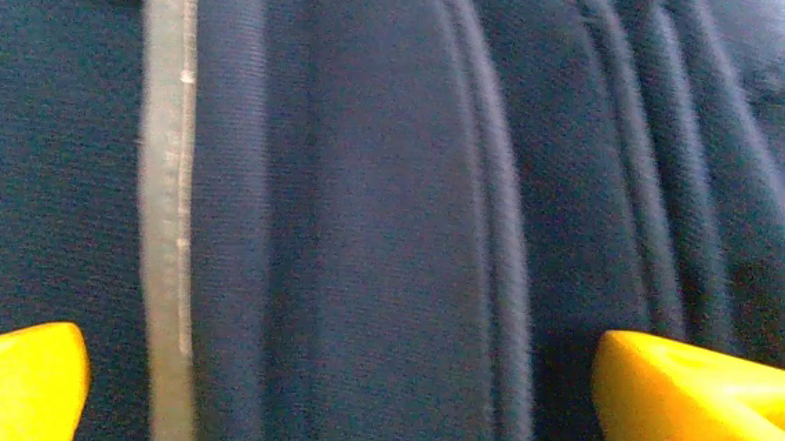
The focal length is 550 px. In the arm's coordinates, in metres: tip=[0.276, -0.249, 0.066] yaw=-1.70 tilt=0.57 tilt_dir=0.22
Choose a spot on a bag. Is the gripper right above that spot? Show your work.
Bag: at (359, 168)
Going straight down, the gripper lands at: (339, 356)
Gap right in the picture ≈ 0.003 m
Gap up in the picture ≈ 0.033 m
Picture right, in the arm's axes = (cos(yaw), sin(yaw)) = (cos(-1.70), sin(-1.70)) = (-0.129, -0.992)
Picture up, in the arm's axes = (-sin(yaw), cos(yaw)) = (0.992, -0.129)
Move = gap right × picture right + gap up × picture up = 0.003 × (-0.129, -0.992) + 0.033 × (0.992, -0.129) = (0.032, -0.007) m
Target = tip + move = (0.276, -0.249) + (0.032, -0.007) = (0.308, -0.256) m
Length of the move = √(0.032² + (-0.007)²) = 0.033 m
Lined up (within 0.02 m)? 0.033 ≥ 0.02, so no
